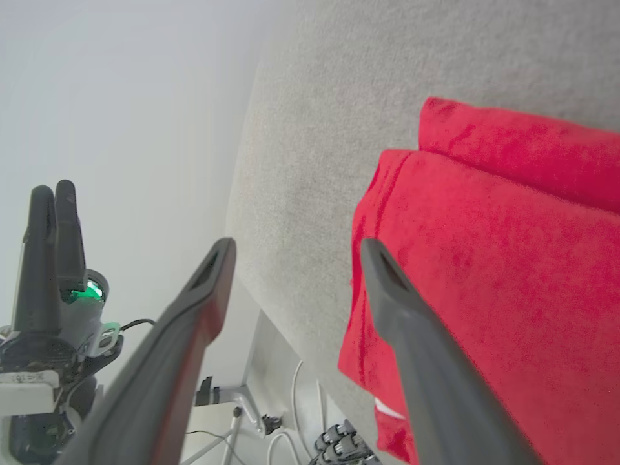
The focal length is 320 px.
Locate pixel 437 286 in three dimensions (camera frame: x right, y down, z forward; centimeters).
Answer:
(5.8, 2.5, 14.8)

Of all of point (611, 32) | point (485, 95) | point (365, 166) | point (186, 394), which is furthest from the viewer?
point (365, 166)

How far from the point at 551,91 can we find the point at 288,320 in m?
0.250

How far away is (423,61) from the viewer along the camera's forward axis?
0.605 feet

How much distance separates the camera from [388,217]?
16.7cm

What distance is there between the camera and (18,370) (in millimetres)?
176

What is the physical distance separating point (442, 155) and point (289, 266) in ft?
0.599

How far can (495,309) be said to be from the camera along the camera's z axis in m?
0.129

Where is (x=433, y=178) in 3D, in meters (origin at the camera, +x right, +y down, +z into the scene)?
(0.058, -0.026, 0.153)

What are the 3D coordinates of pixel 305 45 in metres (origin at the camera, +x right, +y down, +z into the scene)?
(-0.005, -0.197, 0.327)

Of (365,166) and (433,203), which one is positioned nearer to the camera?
(433,203)

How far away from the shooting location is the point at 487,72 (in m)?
0.150

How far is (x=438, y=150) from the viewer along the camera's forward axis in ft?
0.508

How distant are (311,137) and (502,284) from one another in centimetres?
20.6

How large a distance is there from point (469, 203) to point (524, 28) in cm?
8.1

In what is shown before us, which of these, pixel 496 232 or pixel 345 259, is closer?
pixel 496 232

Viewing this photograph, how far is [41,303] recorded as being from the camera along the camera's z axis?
0.180m

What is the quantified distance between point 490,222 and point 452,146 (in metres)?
0.041

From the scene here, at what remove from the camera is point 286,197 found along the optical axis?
0.318 m

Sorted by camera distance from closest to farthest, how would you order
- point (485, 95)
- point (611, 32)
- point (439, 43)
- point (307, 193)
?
point (611, 32) → point (485, 95) → point (439, 43) → point (307, 193)

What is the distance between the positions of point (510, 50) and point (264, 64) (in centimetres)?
37.2

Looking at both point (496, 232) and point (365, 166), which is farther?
point (365, 166)

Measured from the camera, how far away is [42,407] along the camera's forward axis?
0.568 ft
